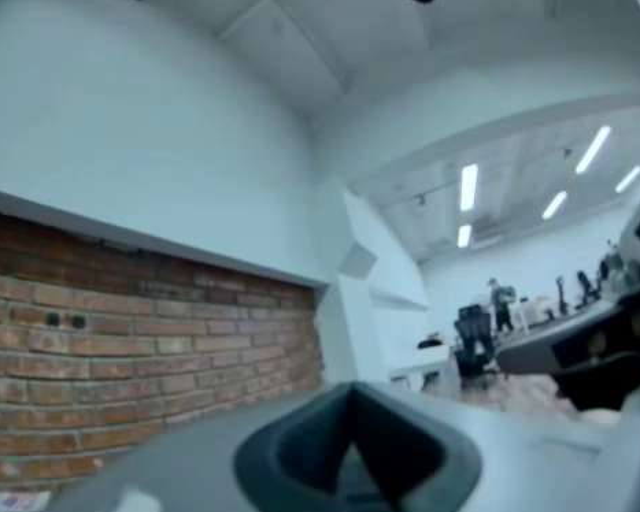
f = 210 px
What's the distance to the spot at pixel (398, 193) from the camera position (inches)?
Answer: I'd say 123.7 in.
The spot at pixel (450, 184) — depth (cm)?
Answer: 292.5 cm.
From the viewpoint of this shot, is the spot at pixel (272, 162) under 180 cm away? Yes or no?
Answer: yes
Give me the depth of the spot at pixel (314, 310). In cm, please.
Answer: Somewhere near 119.7 cm.
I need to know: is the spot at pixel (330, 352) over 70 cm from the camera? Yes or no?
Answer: yes
